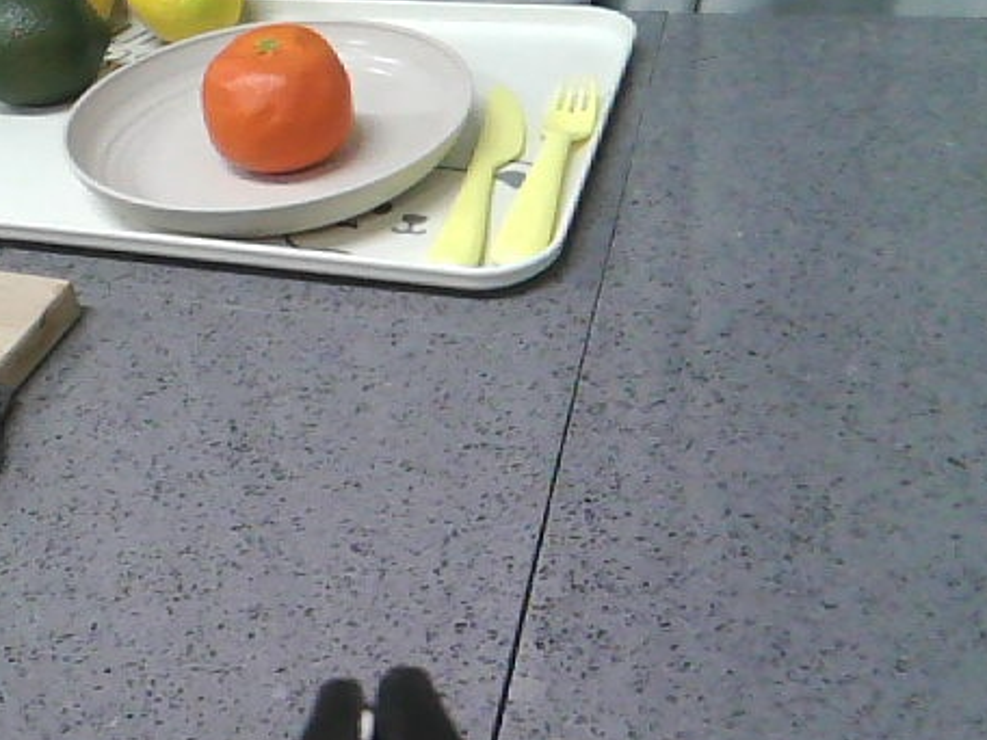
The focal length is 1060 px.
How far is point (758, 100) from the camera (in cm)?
54.1
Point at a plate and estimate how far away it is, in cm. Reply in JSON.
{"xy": [141, 148], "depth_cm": 55.6}
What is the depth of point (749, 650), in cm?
30.6
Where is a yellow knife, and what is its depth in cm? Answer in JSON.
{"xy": [457, 245], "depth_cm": 45.6}
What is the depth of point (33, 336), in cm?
42.7
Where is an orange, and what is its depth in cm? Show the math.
Location: (275, 89)
Opposite edges: (267, 24), (286, 172)
Span in the image = sqrt((286 - 267)^2 + (172 - 24)^2) = 149 px
Physical span: about 6.8 cm
Distance from the camera = focal length * physical span / span in the image = 1060 * 6.8 / 149 = 48.4 cm
